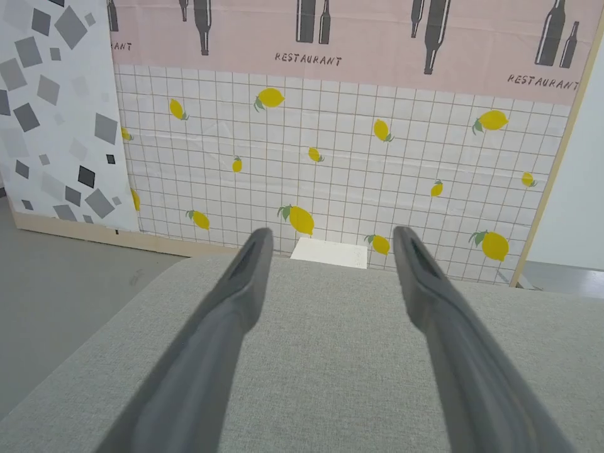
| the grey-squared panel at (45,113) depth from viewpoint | 1.010m |
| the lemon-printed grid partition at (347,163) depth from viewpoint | 0.881m |
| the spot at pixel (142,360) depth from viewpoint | 0.302m |
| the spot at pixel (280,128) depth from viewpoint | 0.875m |
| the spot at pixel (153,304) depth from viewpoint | 0.387m |
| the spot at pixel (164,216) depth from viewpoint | 1.090m |
